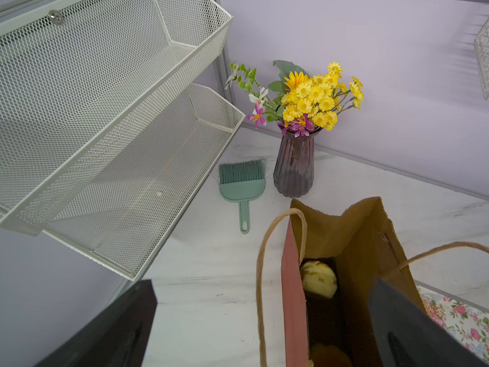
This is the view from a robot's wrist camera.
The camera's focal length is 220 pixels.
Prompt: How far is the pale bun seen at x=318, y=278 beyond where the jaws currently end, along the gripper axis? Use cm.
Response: 18.6 cm

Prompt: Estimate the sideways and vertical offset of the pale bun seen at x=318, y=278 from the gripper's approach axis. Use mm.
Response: right 82 mm, down 225 mm

